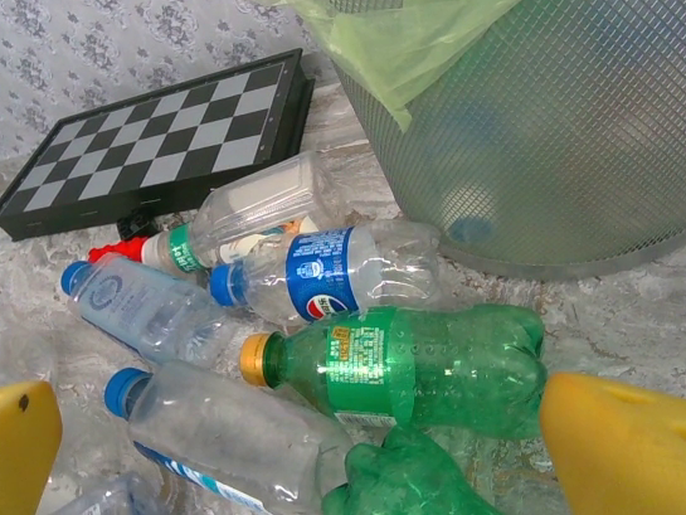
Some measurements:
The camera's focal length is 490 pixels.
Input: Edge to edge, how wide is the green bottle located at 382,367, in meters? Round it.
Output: About 0.05 m across.
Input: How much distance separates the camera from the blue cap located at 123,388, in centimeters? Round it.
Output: Around 30 cm.
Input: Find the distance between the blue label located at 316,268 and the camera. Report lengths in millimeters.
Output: Close to 292 mm.
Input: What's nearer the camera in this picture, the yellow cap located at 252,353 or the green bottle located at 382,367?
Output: The nearer one is the green bottle.
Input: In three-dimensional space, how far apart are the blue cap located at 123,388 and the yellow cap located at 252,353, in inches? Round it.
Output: They're about 3 in apart.
